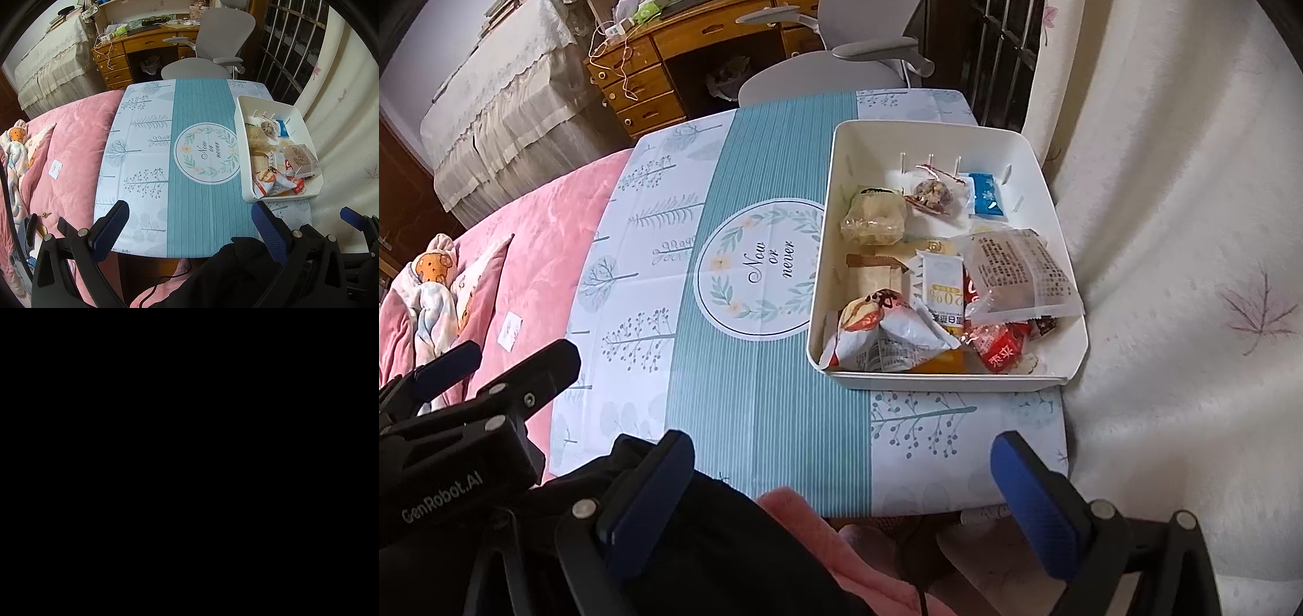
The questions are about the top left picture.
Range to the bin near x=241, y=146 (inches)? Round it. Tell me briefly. Seen from the camera, the bin near x=241, y=146 lies at a depth of 15 in.
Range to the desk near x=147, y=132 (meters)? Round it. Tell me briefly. The desk near x=147, y=132 is at a depth of 0.45 m.
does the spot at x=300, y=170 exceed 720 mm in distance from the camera Nope
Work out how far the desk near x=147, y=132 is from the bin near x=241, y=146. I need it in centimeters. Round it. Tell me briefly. As the crow flies, the desk near x=147, y=132 to the bin near x=241, y=146 is 29 cm.
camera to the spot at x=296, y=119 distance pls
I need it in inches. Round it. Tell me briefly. The camera is separated from the spot at x=296, y=119 by 16 in.
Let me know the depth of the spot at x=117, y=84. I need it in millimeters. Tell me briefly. Relative to the camera, the spot at x=117, y=84 sits at a depth of 1297 mm.
